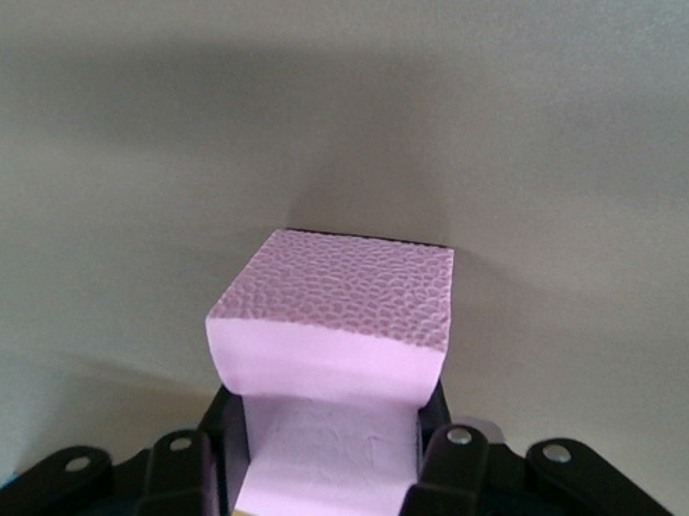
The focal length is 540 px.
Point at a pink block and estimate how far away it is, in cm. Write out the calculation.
Pixel: (329, 331)
Opposite edges: (218, 369), (431, 391)
Size in the image = sqrt((431 - 218)^2 + (391 - 369)^2) = 214 px
Physical size ≈ 5.4 cm
Distance = focal length * physical size / size in the image = 540 * 5.4 / 214 = 13.6 cm
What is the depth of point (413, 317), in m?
0.140
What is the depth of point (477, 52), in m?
0.160
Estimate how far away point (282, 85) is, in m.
0.171
